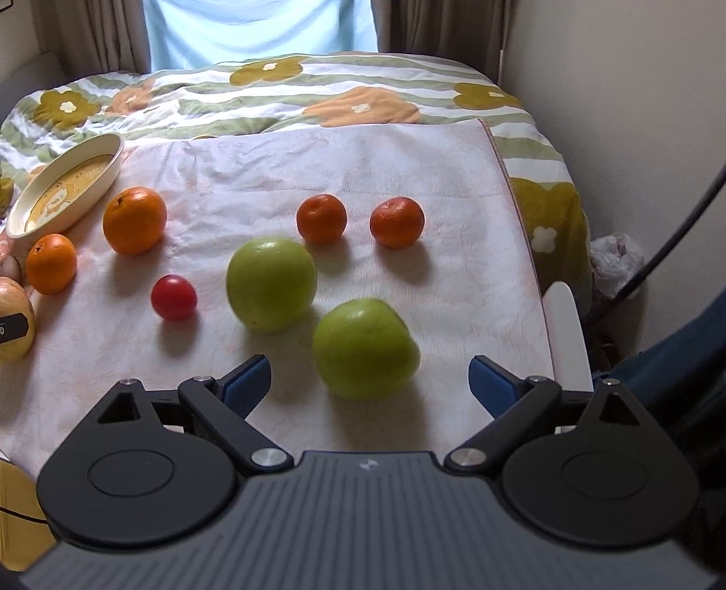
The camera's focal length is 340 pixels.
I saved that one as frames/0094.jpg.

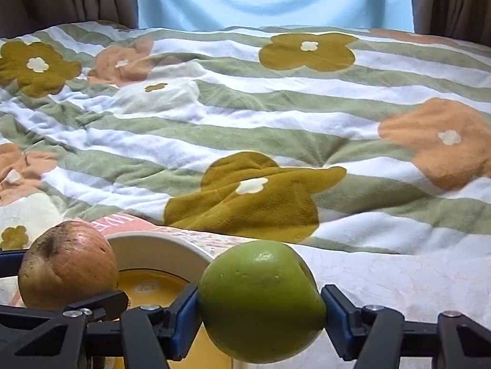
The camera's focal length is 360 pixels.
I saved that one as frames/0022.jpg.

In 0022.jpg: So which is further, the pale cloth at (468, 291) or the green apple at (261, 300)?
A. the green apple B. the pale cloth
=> B
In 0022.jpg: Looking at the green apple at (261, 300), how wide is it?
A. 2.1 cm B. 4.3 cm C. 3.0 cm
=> B
